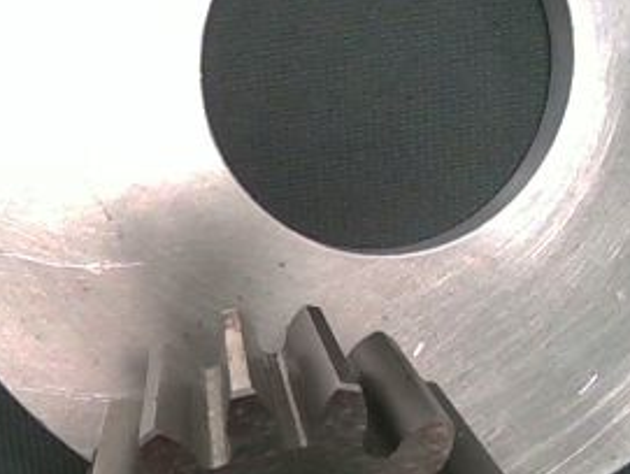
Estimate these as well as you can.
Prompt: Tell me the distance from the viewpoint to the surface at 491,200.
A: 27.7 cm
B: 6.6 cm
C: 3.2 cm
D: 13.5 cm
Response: D

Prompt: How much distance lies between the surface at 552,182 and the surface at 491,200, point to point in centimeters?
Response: 0.9 cm.

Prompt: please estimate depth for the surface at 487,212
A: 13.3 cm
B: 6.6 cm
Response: A

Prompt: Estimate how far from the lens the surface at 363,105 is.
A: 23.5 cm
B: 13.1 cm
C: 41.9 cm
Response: B

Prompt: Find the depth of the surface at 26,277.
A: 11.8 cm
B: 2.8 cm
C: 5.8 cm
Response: A

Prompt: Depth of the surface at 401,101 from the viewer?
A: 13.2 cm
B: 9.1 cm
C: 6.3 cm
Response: A

